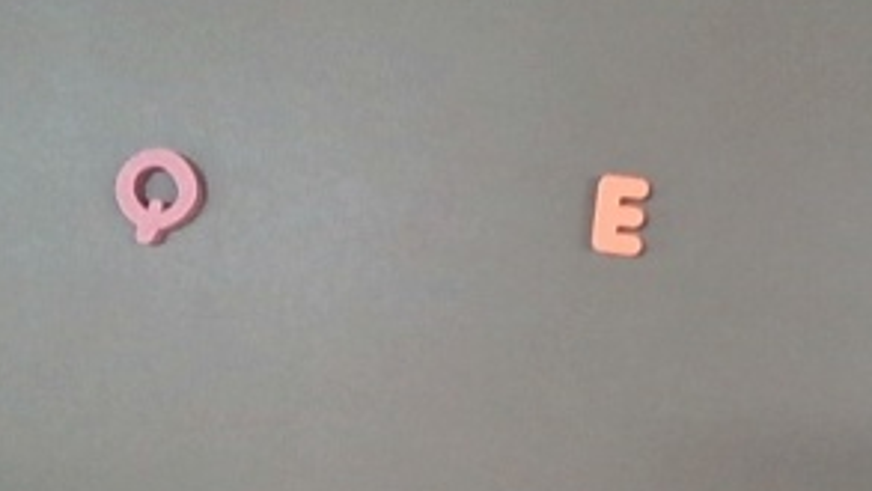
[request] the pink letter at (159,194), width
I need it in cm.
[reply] 3.5
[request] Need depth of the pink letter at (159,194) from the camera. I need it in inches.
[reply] 18.6
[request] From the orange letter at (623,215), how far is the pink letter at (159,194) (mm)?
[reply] 191
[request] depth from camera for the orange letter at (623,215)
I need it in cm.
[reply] 47.8
